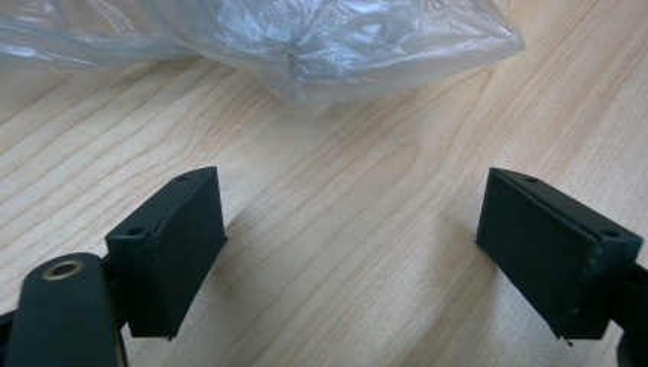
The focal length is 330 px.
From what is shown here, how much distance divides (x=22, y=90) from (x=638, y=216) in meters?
0.231

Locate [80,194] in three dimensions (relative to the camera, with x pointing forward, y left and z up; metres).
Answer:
(0.113, 0.084, -0.004)

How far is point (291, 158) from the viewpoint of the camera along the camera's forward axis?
0.389ft

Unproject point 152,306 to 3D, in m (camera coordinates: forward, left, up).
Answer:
(0.062, 0.033, -0.023)

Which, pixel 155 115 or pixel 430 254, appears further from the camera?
pixel 155 115

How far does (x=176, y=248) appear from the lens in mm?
67

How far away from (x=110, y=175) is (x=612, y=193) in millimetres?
173

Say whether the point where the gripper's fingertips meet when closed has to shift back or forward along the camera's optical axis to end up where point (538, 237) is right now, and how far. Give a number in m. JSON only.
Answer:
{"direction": "back", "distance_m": 0.041}

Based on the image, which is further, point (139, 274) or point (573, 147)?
point (573, 147)

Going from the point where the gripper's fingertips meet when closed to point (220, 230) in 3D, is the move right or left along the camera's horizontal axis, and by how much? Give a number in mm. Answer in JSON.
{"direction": "left", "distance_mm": 39}

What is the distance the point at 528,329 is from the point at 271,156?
96mm

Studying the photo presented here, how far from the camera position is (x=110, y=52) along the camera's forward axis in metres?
0.108

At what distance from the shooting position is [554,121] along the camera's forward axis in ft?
0.410

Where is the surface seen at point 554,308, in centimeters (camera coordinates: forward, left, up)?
(7.0, -4.9, -2.7)

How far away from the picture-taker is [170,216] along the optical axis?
2.59 inches

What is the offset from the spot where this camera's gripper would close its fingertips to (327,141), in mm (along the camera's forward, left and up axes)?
(8, 8, 23)

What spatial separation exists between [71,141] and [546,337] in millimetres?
170

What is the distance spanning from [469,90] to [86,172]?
14.7 centimetres

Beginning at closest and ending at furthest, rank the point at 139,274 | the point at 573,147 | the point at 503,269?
the point at 139,274
the point at 503,269
the point at 573,147

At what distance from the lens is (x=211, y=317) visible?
96mm

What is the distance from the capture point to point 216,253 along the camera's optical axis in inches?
3.43

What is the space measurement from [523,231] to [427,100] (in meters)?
0.069

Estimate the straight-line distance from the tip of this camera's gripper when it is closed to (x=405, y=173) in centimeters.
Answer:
2.2

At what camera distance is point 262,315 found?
96 millimetres

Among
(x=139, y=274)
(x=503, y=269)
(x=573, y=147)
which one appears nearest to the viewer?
(x=139, y=274)

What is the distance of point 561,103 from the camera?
0.422ft

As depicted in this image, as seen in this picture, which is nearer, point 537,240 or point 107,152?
point 537,240
